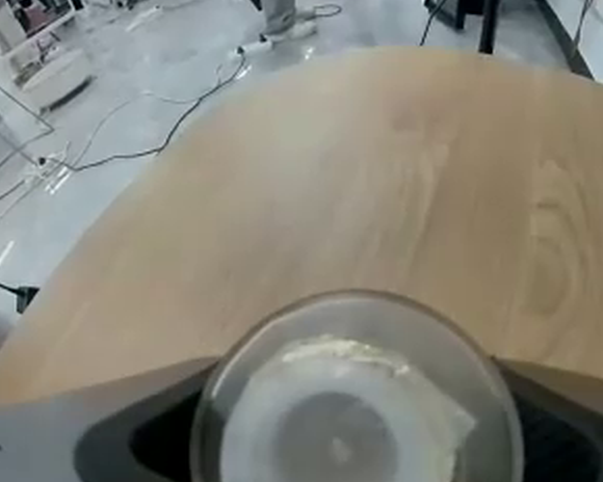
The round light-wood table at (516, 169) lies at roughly 16.7 centimetres from the camera.
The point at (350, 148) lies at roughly 21.0 centimetres from the camera.
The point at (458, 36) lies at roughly 117.3 centimetres from the camera.
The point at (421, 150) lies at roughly 19.4 centimetres from the camera.
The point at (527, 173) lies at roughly 16.3 centimetres from the camera.
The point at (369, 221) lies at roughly 17.2 centimetres from the camera.
